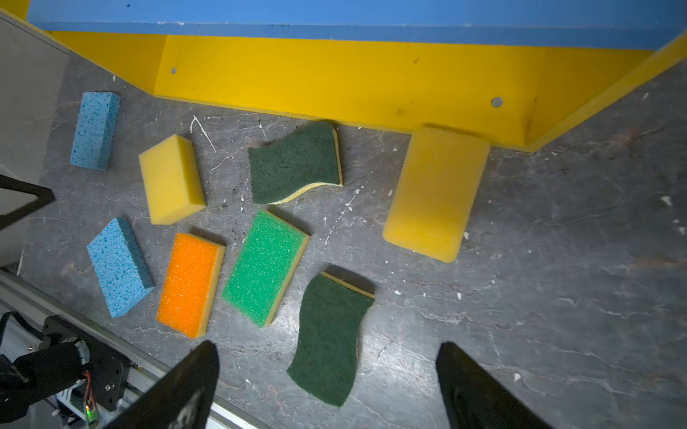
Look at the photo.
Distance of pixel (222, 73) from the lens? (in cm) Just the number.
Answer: 33.3
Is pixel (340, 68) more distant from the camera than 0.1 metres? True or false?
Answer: true
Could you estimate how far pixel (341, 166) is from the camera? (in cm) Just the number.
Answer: 28.5
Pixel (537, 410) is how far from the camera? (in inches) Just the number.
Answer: 8.5
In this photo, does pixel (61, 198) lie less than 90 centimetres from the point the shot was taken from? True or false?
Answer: true
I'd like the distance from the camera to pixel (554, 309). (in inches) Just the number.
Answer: 8.5
